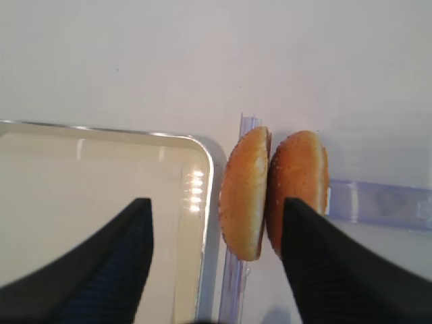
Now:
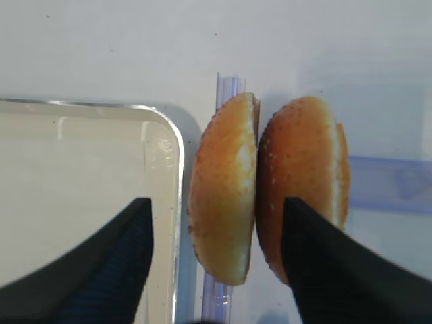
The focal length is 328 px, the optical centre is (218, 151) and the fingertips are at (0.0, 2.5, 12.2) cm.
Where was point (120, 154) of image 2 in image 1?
[162, 172]
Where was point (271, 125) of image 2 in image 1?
[279, 149]
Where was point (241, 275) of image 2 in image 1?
[255, 247]
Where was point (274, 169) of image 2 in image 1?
[279, 177]
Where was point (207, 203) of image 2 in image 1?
[234, 193]
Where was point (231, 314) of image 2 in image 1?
[243, 307]
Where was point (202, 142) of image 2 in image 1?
[231, 157]
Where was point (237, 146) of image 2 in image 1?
[255, 157]
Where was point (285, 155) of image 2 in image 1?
[287, 167]
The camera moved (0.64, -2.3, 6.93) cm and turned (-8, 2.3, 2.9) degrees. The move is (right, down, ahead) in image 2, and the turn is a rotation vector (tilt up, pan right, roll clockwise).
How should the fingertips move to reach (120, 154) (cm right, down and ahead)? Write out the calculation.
Same point in image 1: (162, 172)
Lens distortion: small
With the camera's turn undone = (162, 172) rotated by (8, -2.3, -2.9) degrees = (148, 129)
Disparity in x = 148 - 120 = 28 px
Pixels from centre = 148 - 218 = -70 px
Depth = (focal length × move right - pixels from centre × move ahead) / disparity = (328 × 0.64 - (-70) × 6.93) / 28 = (209.92 - (-485.1)) / 28 = 695.02 / 28 = 24.8 cm
Right of the camera = (x - centre x) × depth / focal length = (120 - 218) × 24.8 / 328 = -7.4 cm
Down from the camera = (y - centre y) × depth / focal length = (154 - 151) × 24.8 / 328 = 0.2 cm
From the fingertips = (right, down, depth) - fingertips = (-7.4, 0.2, 24.8) - (0.0, 2.5, 12.2) = (-7.4, -2.3, 12.6) cm
Between the fingers? no
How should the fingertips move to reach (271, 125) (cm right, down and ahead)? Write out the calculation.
Same point in image 1: (279, 149)
Lens distortion: small
With the camera's turn undone = (279, 149) rotated by (8, -2.3, -2.9) degrees = (265, 100)
Disparity in y = 100 - 125 = -25 px
Pixels from centre = 100 - 151 = -51 px
Depth = (focal length × move down - pixels from centre × move ahead) / disparity = (328 × (-2.3) - (-51) × 6.93) / (-25) = (-754.4 - (-353.43)) / (-25) = -400.97 / (-25) = 16.0 cm
Right of the camera = (x - centre x) × depth / focal length = (271 - 218) × 16.0 / 328 = 2.6 cm
Down from the camera = (y - centre y) × depth / focal length = (125 - 151) × 16.0 / 328 = -1.3 cm
From the fingertips = (right, down, depth) - fingertips = (2.6, -1.3, 16.0) - (0.0, 2.5, 12.2) = (2.6, -3.8, 3.8) cm
Between the fingers? no
